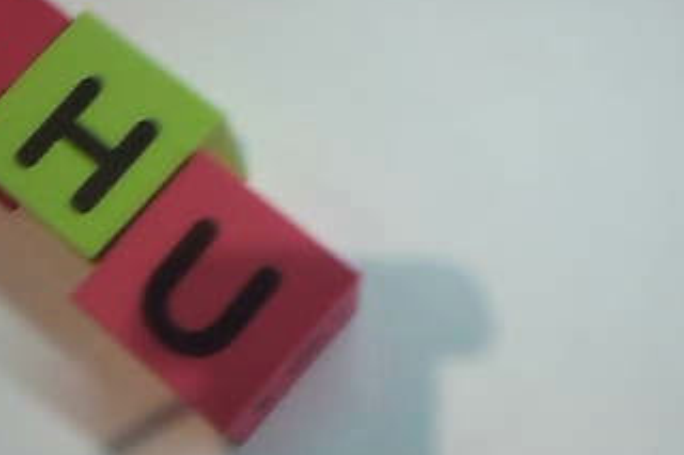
Ignore everything else; how wide is the lime-green block at pixel 135,92? Answer in a sentence.

The breadth of the lime-green block at pixel 135,92 is about 49 mm.

What's the depth of the lime-green block at pixel 135,92 in this frame? Answer in a sentence.

In camera coordinates, the lime-green block at pixel 135,92 has a depth of 250 mm.

